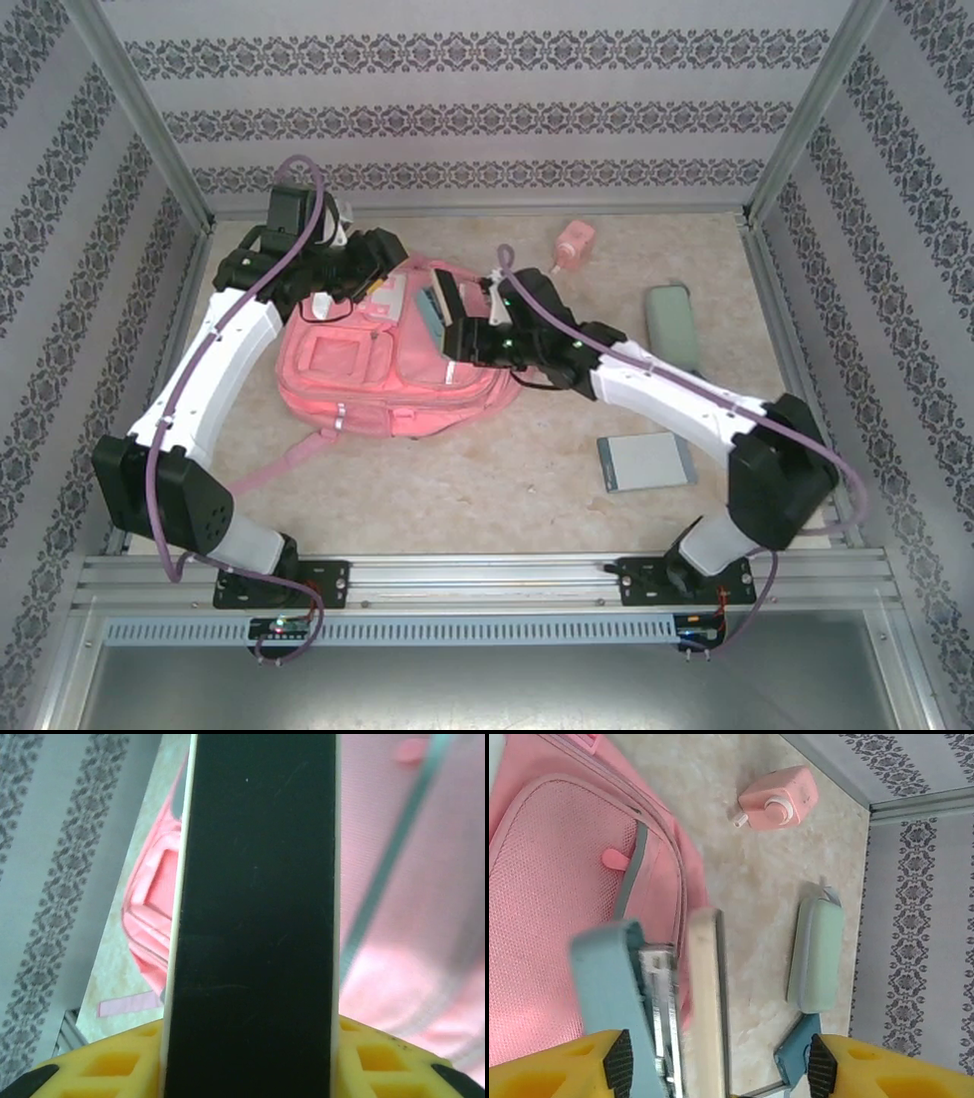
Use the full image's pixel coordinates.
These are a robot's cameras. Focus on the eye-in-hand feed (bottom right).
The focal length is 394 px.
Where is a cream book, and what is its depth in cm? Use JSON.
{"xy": [703, 1005], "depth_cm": 16.5}
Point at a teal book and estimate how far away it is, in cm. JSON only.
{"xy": [620, 995], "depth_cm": 17.4}
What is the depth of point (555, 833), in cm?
25.2
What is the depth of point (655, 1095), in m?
0.179
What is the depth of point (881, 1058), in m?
0.076
